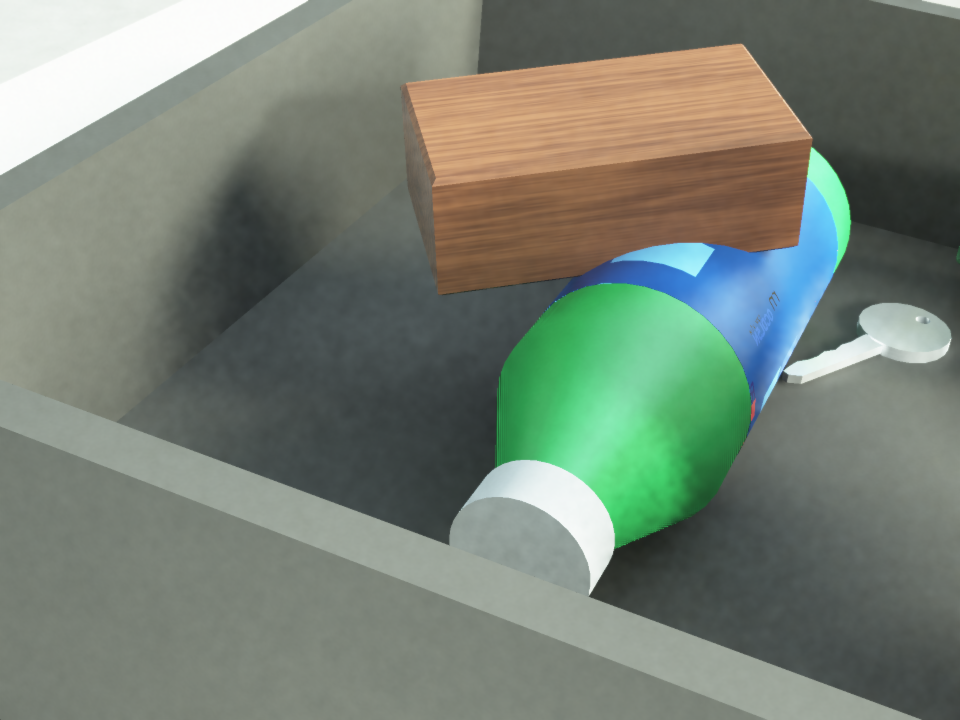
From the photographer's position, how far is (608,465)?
0.284 meters

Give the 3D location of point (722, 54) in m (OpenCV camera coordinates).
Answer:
(0.059, -0.075, 0.348)

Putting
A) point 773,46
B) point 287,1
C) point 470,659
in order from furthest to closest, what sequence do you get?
point 287,1 > point 773,46 > point 470,659

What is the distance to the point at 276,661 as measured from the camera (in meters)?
0.228

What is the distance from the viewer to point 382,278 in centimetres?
41.3

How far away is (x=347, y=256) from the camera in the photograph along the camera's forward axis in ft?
1.385

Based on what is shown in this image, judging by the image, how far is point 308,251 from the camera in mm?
417

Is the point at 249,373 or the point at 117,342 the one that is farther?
the point at 249,373

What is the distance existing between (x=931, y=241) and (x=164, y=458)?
0.305 m

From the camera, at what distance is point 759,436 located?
36.2 centimetres

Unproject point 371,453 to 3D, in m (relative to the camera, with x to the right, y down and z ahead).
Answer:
(-0.026, 0.023, 0.345)

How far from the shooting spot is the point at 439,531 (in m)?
0.324

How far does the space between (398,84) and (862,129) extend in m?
0.146

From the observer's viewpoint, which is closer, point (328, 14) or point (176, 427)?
point (176, 427)

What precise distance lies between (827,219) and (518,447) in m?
0.129

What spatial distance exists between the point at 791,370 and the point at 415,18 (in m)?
0.159

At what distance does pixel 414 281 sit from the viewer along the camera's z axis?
0.413 meters
